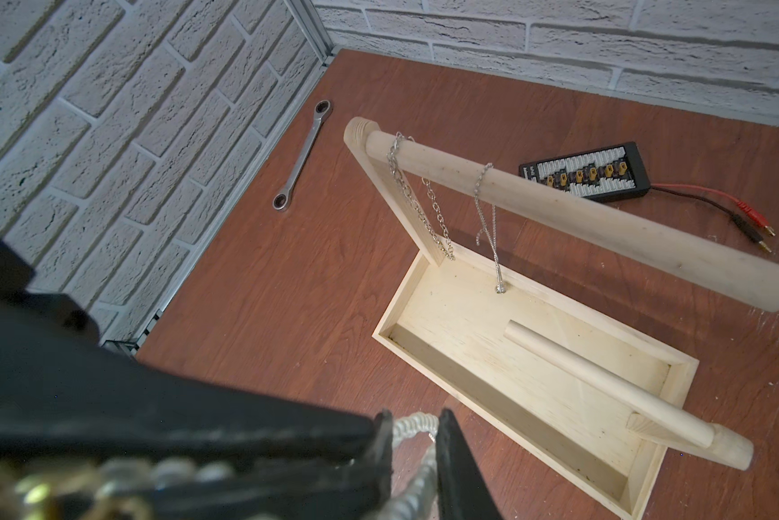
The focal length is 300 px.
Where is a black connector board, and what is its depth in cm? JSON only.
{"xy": [603, 174], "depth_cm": 38.6}
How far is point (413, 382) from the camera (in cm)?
38.2
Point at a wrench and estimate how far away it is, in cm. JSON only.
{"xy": [325, 107], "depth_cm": 59.5}
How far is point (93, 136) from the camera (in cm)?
44.7
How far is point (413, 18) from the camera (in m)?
0.53
